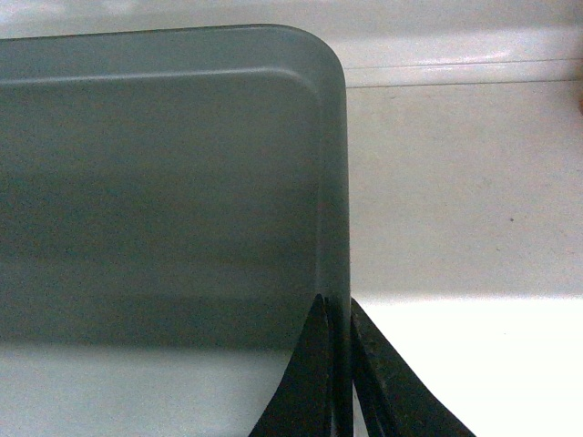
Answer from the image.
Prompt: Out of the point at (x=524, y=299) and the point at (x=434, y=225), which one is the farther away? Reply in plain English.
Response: The more distant is the point at (x=434, y=225).

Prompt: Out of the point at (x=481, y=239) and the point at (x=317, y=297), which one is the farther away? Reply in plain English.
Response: The more distant is the point at (x=481, y=239).

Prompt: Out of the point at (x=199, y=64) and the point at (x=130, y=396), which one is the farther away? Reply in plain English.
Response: The more distant is the point at (x=199, y=64).

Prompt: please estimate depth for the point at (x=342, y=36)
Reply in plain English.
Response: It's roughly 11.9 inches from the lens.

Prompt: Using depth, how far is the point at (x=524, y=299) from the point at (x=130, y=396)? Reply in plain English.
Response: Just about 8.4 inches.

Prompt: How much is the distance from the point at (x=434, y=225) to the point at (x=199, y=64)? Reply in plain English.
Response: Roughly 7.0 inches in a straight line.

